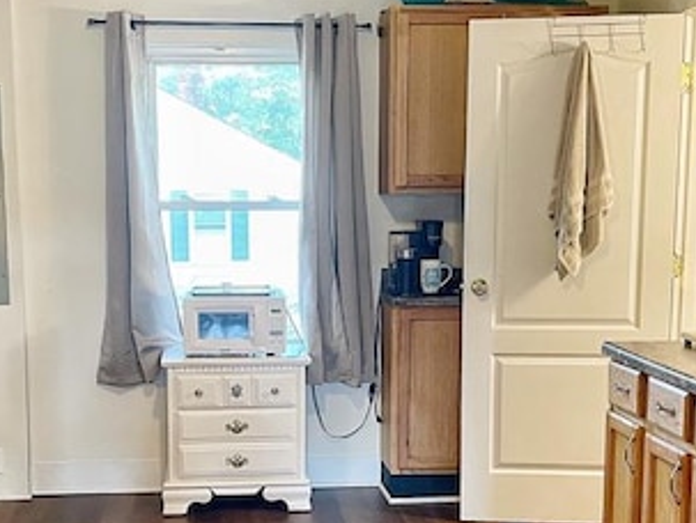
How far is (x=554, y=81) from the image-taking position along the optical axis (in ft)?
13.8

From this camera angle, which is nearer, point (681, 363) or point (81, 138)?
point (681, 363)

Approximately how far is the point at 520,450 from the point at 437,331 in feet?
2.08

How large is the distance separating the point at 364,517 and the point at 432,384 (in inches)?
25.6

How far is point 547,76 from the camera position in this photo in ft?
13.8

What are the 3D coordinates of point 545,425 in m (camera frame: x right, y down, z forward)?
(0.80, 0.67, 4.30)

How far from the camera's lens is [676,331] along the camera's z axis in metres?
4.26

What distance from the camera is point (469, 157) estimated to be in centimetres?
427

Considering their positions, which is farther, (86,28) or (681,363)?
(86,28)

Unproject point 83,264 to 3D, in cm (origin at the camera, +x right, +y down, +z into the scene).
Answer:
(-120, 2, 477)

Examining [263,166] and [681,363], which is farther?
[263,166]

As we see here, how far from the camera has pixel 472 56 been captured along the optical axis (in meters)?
4.24

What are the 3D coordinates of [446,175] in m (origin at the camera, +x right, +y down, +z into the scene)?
(0.42, -0.36, 4.61)

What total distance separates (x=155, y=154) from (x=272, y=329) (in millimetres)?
946

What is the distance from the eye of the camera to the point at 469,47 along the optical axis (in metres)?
4.27

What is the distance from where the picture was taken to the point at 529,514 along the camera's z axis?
4.33 metres

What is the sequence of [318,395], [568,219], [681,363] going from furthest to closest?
[318,395] → [568,219] → [681,363]

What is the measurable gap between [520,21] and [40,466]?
2850 millimetres

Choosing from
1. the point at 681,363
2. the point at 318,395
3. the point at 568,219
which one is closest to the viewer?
the point at 681,363

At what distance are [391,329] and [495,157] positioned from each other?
2.91 ft

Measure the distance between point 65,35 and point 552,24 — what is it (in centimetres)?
209

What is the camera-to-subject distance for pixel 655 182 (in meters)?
4.19

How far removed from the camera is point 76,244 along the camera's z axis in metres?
4.76
